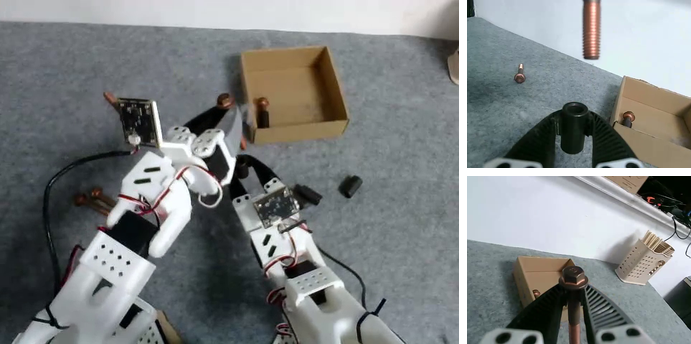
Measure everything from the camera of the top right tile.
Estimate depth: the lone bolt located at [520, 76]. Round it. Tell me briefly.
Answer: Close to 0.31 metres.
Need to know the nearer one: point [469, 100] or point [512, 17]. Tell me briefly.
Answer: The nearer one is point [469, 100].
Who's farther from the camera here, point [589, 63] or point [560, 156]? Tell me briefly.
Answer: My answer is point [589, 63].
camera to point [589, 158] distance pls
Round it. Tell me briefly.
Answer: Looks like 0.21 metres.
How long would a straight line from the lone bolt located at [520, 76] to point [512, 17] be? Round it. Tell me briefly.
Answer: Just about 0.34 metres.
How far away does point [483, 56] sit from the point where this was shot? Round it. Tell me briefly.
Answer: Estimated at 0.38 metres.
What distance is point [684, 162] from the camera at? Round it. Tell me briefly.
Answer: That's 0.20 metres.
